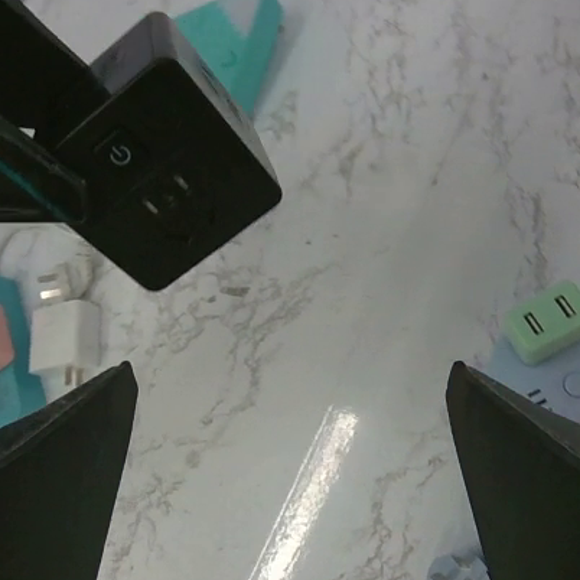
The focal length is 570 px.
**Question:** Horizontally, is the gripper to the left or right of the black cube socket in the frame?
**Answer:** right

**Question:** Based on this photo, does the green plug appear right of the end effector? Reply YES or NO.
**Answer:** YES

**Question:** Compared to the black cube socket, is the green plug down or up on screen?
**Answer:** down

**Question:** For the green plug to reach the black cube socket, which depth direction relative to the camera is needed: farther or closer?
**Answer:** closer

